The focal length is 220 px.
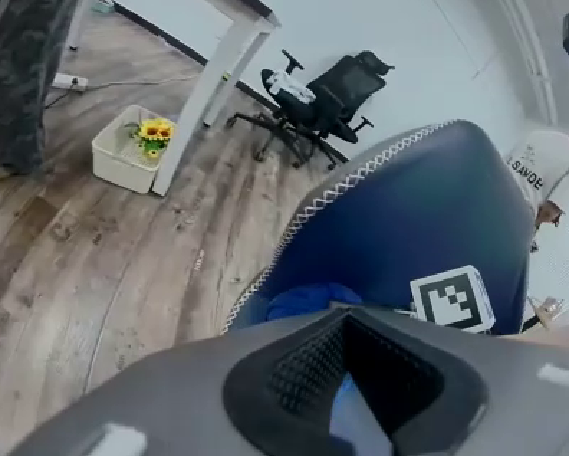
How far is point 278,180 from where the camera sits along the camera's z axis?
1.472 metres

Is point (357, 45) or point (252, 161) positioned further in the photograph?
point (357, 45)

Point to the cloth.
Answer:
(302, 302)

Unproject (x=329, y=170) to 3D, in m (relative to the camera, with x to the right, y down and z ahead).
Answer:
(0.459, -0.604, 2.178)

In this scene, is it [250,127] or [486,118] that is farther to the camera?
[486,118]

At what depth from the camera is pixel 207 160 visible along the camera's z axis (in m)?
1.182

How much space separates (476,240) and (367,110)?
249.9 cm

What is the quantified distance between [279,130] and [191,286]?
1340 mm

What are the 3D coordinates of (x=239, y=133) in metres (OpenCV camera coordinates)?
(-0.363, -0.696, 1.566)

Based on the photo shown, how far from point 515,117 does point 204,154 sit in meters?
4.230

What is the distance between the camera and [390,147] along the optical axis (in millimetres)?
179

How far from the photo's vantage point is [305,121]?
1417 millimetres

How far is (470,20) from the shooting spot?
47.11 inches

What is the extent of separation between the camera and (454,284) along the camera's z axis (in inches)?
6.54

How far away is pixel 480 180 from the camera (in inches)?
7.66

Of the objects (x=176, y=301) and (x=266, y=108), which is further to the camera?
(x=266, y=108)

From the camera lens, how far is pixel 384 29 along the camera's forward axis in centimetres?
153.1

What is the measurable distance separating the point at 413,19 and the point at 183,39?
8.126ft
